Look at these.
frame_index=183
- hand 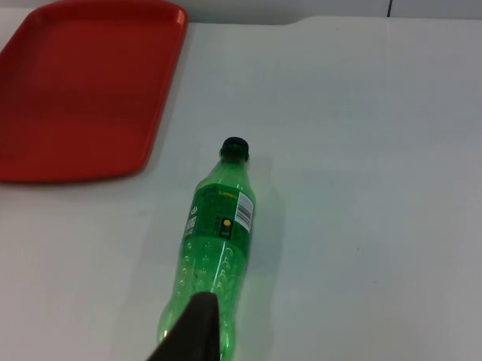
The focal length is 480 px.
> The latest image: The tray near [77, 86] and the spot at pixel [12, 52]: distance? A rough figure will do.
It's about 133 mm.
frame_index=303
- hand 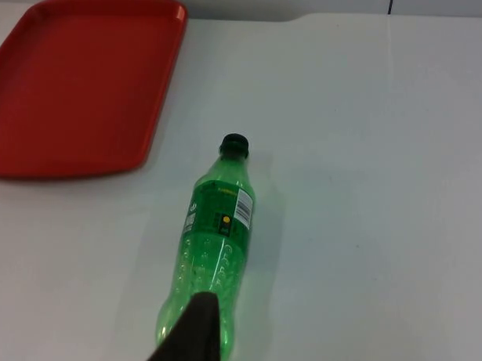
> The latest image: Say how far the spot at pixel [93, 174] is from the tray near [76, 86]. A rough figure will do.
roughly 167 mm
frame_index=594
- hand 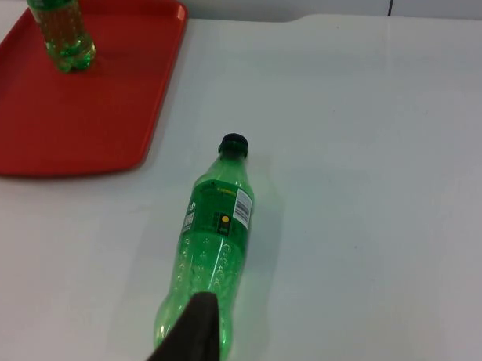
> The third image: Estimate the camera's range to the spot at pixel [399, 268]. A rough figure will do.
440 mm from the camera.
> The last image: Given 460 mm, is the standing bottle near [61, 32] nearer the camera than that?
no
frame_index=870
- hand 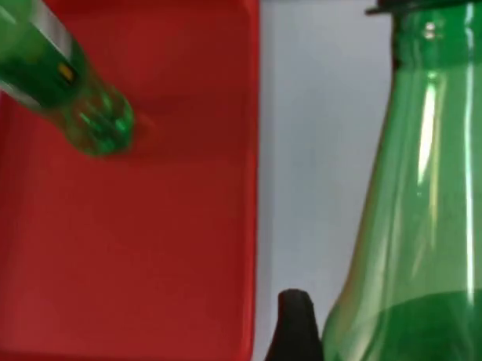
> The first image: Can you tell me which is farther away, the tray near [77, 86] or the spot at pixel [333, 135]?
The tray near [77, 86] is deeper.
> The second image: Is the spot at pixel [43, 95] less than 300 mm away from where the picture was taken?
no
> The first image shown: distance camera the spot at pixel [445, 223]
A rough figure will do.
It's about 472 mm away.
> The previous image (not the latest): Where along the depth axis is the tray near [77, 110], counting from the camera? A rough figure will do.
Around 607 mm.
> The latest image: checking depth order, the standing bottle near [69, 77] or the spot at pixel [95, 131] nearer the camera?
That's the standing bottle near [69, 77].
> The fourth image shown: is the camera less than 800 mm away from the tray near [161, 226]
yes
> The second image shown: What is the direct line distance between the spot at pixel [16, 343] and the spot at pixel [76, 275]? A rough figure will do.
About 76 mm.
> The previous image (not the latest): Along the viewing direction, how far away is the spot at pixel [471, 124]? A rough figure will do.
Roughly 563 mm.
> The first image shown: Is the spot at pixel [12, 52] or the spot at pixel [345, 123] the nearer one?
The spot at pixel [345, 123] is in front.
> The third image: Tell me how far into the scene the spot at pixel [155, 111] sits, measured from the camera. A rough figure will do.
The depth is 592 mm.
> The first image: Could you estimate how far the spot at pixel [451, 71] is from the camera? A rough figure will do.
About 630 mm from the camera.
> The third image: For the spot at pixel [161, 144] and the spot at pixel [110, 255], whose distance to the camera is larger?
That would be the spot at pixel [161, 144].
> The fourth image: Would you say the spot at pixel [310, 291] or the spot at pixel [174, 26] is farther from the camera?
The spot at pixel [174, 26] is more distant.
